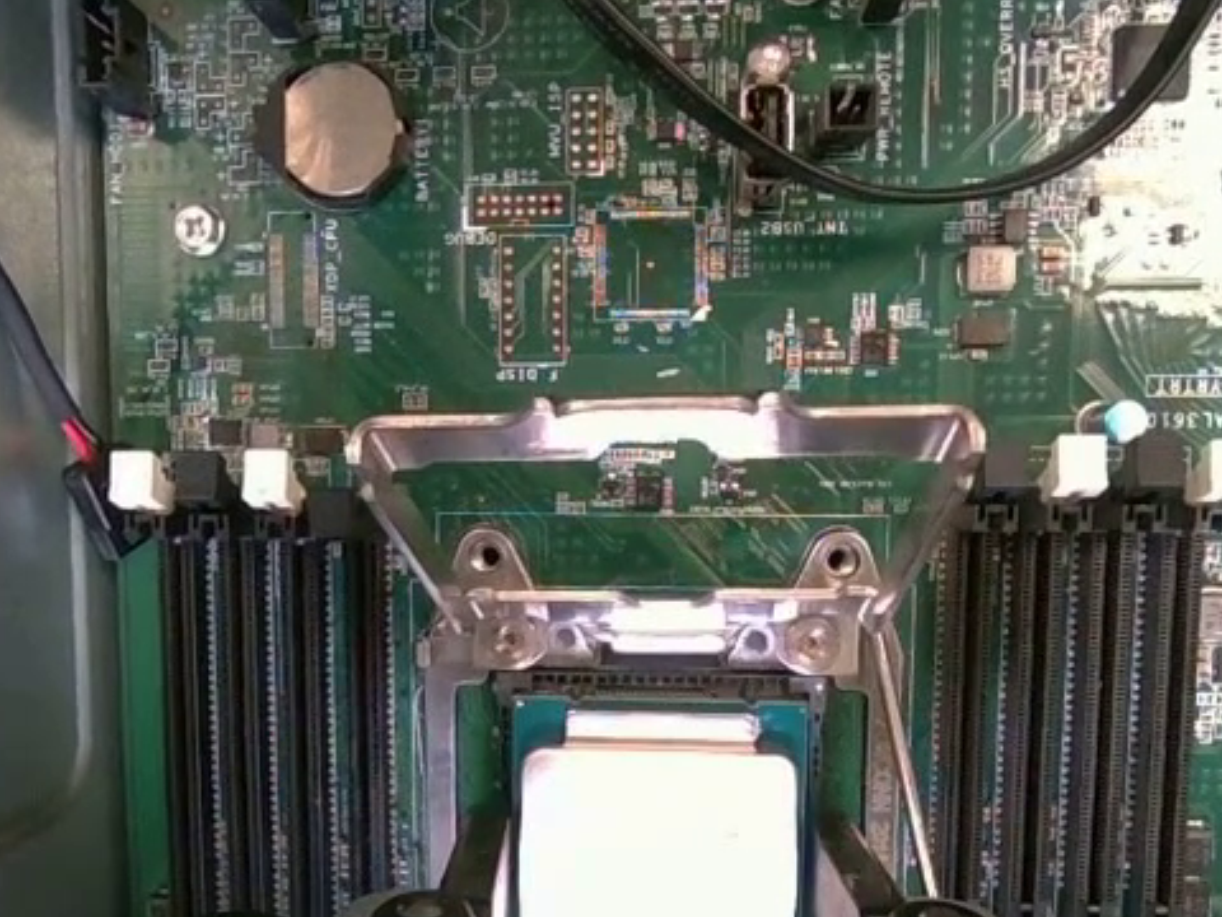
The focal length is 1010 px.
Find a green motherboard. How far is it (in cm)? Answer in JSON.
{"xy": [400, 309], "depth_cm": 16.2}
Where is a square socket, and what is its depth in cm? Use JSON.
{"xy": [810, 694], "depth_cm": 15.6}
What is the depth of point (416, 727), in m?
0.166
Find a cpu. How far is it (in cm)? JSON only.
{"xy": [658, 882], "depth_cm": 15.1}
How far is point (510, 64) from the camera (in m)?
0.157
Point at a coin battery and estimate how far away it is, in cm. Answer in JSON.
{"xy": [339, 131], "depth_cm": 15.5}
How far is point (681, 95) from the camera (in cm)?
13.4
